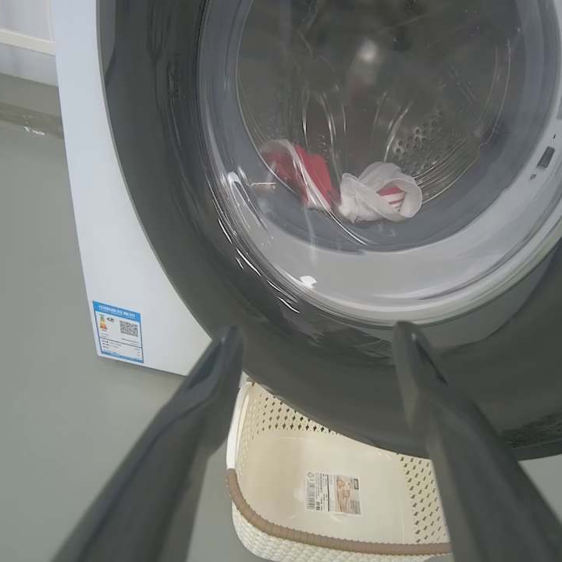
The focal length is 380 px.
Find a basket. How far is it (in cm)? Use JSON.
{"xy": [333, 496], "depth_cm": 51.2}
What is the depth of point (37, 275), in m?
0.730
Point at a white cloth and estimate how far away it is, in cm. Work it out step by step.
Position in the image: (375, 201)
Edges: (340, 192), (420, 191)
Size in the image = √((420 − 340)² + (192 − 191)²) = 80 px
Actual size ≈ 9.8 cm
Distance = focal length × actual size ÷ size in the image = 380 × 9.8 ÷ 80 = 46.6 cm
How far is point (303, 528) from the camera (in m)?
0.474
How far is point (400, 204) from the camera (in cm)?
47.0
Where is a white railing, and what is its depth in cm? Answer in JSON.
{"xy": [10, 22], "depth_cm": 94.5}
